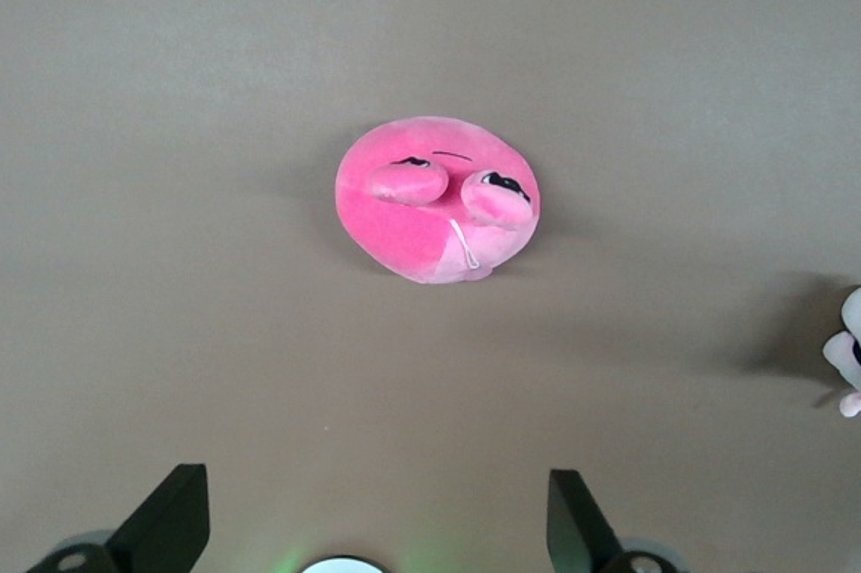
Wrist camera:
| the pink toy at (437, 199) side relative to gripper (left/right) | right |
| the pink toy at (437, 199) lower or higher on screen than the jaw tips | higher |
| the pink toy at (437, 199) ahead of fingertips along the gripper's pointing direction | 12.0 inches |
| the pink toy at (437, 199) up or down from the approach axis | up |
